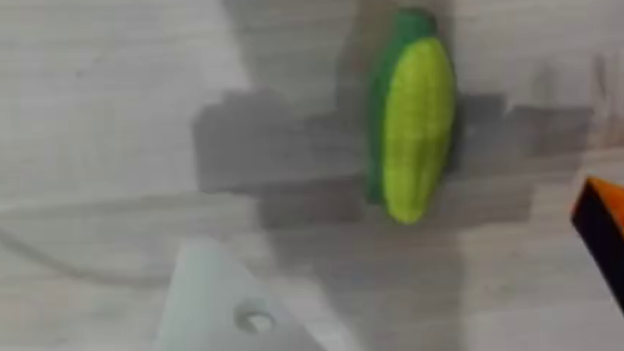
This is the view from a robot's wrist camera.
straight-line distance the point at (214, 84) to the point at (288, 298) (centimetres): 11
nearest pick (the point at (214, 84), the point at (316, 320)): point at (214, 84)
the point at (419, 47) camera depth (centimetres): 20
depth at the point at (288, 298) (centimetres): 26
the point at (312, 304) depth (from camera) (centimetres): 27
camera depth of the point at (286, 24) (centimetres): 23
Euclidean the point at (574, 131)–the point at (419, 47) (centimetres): 10
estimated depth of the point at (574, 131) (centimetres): 25
